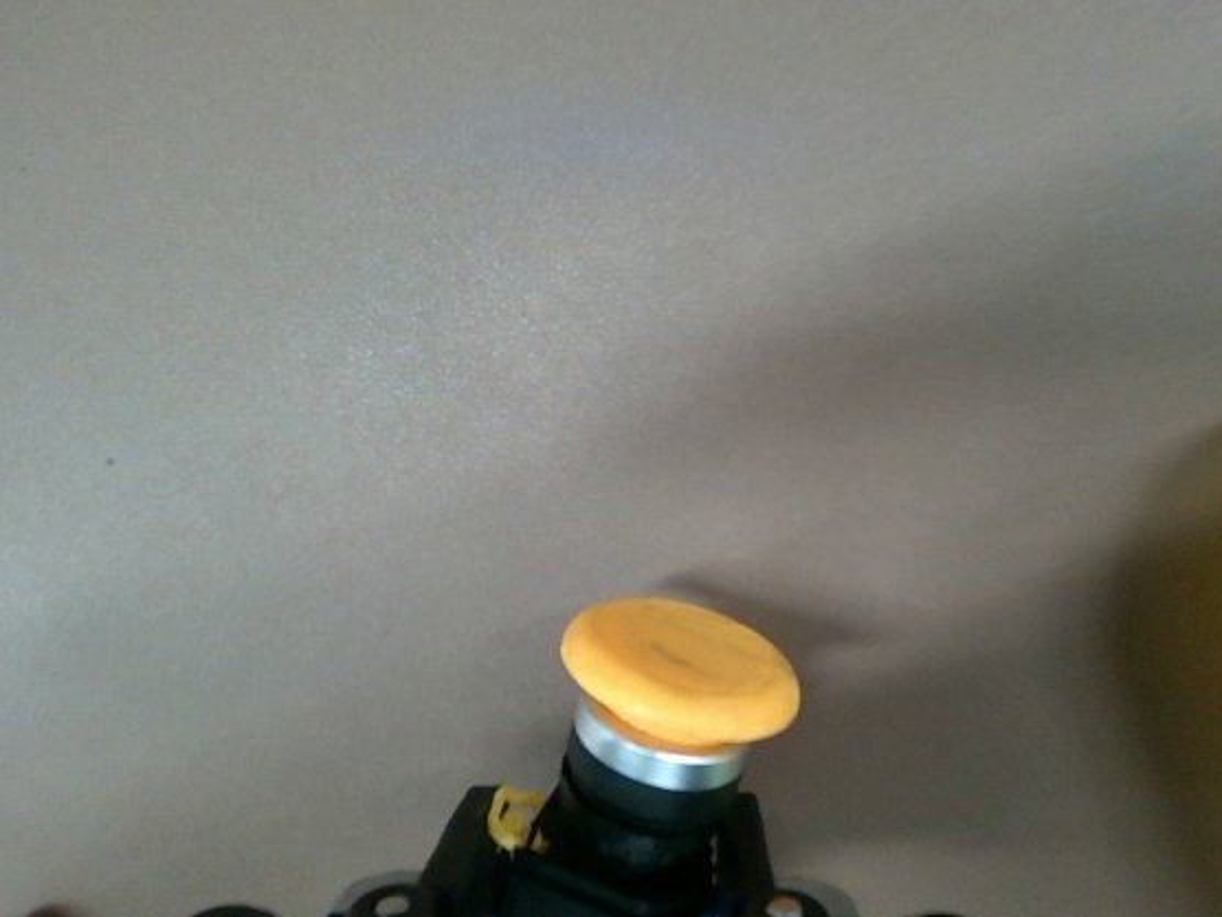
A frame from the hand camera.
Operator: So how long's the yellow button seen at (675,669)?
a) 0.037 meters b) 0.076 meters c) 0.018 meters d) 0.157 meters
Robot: a)
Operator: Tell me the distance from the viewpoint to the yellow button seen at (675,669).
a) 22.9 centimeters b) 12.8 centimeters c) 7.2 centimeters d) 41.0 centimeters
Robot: b)
